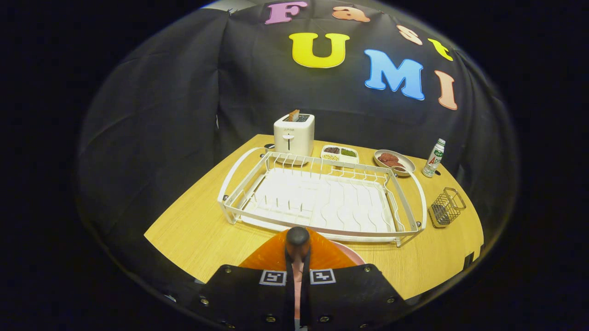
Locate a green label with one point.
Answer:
[434,158]

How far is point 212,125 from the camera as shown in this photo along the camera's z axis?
2.509 ft

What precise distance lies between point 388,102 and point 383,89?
0.275 feet

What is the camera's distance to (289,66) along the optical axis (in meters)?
0.592

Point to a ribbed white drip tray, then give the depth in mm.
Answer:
[322, 202], 372 mm

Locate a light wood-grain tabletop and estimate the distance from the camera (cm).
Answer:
(193, 230), 26.1 cm

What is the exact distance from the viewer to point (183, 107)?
21.08 inches

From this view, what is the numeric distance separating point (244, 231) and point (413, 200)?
1.604 ft

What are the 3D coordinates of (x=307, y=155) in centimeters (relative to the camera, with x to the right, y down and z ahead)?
(2.9, -6.5, 51.4)

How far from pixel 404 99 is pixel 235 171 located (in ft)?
2.978

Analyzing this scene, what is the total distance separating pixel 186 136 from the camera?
2.054 feet

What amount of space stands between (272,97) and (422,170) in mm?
851

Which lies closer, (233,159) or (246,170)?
(246,170)

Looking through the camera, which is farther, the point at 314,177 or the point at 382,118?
the point at 382,118

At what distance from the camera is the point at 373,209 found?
345 millimetres

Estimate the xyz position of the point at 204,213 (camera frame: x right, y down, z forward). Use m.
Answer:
(-0.238, 0.121, 0.313)

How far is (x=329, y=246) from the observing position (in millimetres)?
106

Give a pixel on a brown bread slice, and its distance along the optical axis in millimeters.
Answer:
(294, 115), 516 millimeters

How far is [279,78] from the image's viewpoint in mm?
637

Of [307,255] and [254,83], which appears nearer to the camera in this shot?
[307,255]

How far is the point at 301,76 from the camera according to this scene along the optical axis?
24.39 inches
